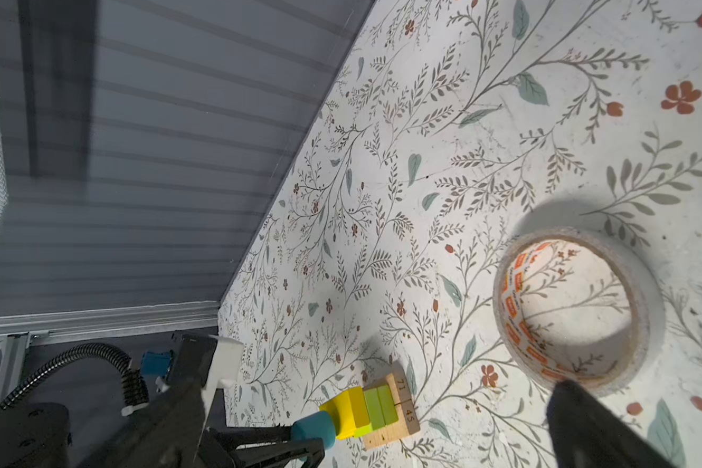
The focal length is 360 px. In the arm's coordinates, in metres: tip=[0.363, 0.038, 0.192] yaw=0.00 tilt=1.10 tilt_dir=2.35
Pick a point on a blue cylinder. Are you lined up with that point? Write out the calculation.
Blue cylinder: pixel (313, 427)
Spot straight below the gripper: (629, 335)
Error right in the picture ≈ -0.220 m
Error up in the picture ≈ -0.085 m
Picture right, in the arm's axes = (cos(yaw), sin(yaw)) = (cos(0.00), sin(0.00)) = (1.000, 0.000)
Picture up, in the arm's axes = (-sin(yaw), cos(yaw)) = (0.000, 1.000)
Move = error right × picture right + error up × picture up = -0.220 × (1.000, 0.000) + (-0.085) × (0.000, 1.000) = (-0.220, -0.085) m
Goal = tip + move = (0.363, 0.038) + (-0.220, -0.085) = (0.143, -0.047) m
Distance to move = √((-0.220)² + (-0.085)²) = 0.236 m
Lined up (within 0.02 m)? 0.236 ≥ 0.02, so no
